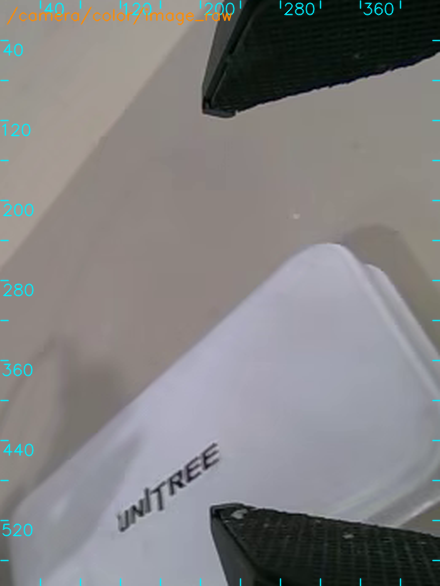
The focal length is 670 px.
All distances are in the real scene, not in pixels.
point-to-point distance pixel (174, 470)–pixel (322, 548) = 0.15 metres
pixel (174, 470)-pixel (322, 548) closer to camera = Pixel (322, 548)
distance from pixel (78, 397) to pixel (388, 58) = 0.26 metres
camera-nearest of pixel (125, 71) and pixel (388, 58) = Pixel (388, 58)
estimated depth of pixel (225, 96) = 0.10 metres
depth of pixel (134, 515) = 0.23 metres
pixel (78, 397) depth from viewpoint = 0.32 metres
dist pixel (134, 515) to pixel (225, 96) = 0.18 metres
